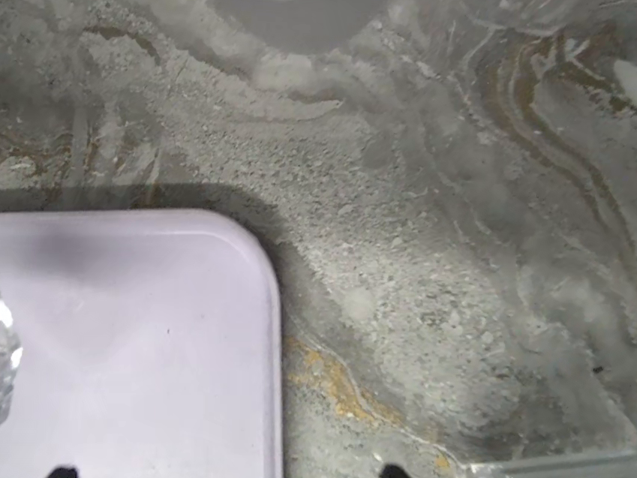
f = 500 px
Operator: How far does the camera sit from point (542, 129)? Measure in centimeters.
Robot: 20 centimeters
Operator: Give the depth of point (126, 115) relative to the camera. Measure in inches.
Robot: 8 inches
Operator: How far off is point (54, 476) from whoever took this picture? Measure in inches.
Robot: 3 inches
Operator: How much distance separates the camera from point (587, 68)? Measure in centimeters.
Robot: 20 centimeters
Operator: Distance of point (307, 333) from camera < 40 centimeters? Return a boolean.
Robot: true
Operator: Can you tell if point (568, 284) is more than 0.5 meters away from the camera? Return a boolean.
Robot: false
